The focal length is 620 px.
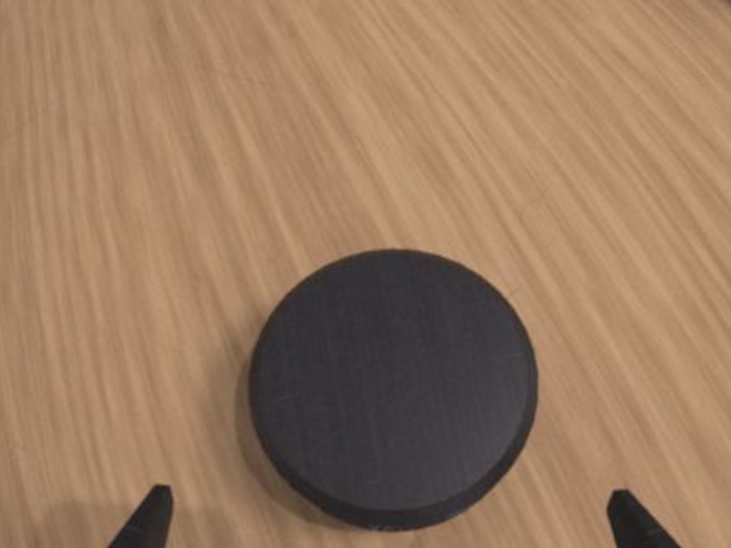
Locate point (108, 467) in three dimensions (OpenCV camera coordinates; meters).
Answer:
(-0.090, 0.068, 0.198)

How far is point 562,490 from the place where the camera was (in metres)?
0.186

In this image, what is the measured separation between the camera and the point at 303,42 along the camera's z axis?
11.31 inches

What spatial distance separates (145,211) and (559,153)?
17.4 centimetres

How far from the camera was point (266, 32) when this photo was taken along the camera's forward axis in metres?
0.293

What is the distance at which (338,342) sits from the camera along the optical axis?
0.177 metres

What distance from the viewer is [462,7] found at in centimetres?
29.3

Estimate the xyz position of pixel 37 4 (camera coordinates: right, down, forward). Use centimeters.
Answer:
(-20.8, -17.4, 33.1)

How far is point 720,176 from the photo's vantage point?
0.238 m

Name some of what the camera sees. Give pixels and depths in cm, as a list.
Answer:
- can [392,389]: 17.0 cm

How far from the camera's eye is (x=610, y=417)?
0.642 feet

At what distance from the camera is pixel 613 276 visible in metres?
0.220
